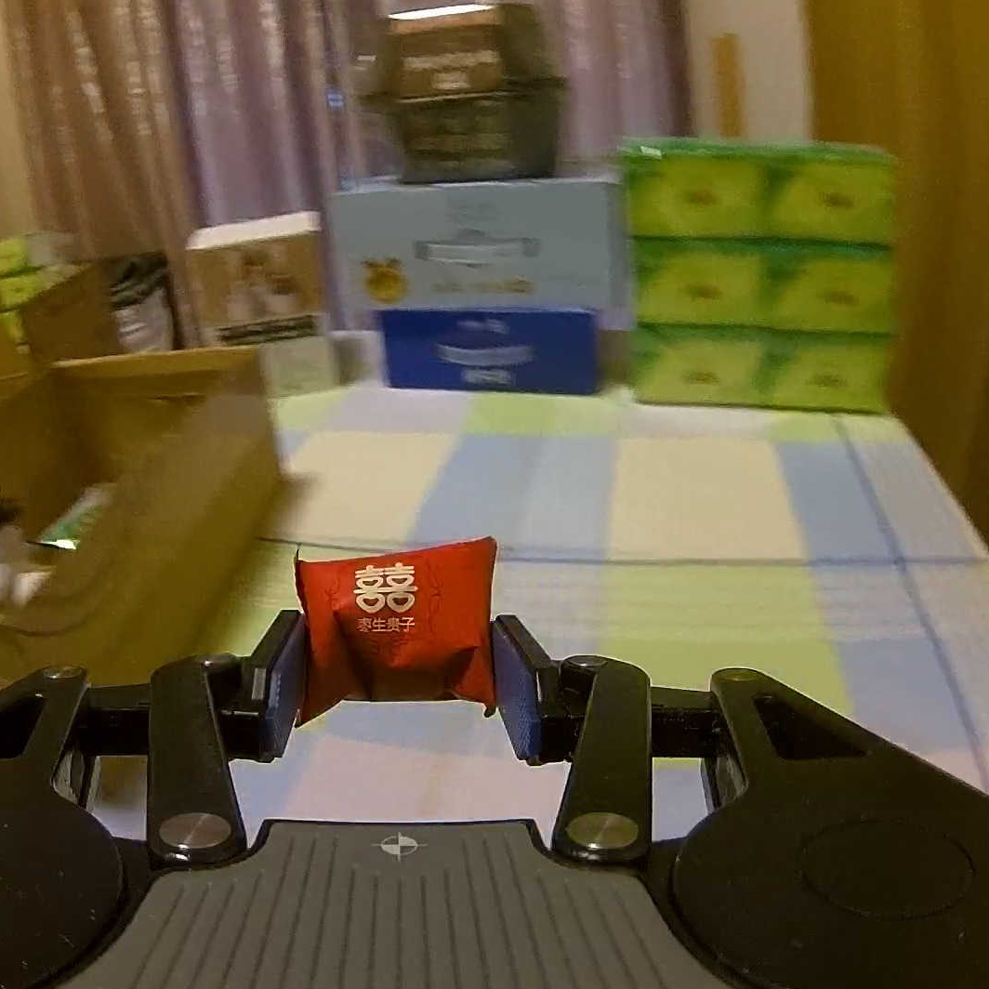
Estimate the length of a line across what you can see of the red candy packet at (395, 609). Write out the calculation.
Physical size ≈ 3.1 cm
Opposite edges: (391, 553), (403, 701)
Apparent size = sqrt((403 - 391)^2 + (701 - 553)^2) = 148 px
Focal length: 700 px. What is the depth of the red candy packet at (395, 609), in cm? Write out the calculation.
Depth = focal length * physical size / apparent size = 700 * 3.1 / 148 = 14.7 cm
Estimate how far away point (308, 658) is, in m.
0.13
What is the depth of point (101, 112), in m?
1.67
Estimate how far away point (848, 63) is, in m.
0.58
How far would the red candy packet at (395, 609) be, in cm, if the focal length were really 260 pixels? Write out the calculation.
Depth = focal length * physical size / apparent size = 260 * 3.1 / 148 = 5.4 cm
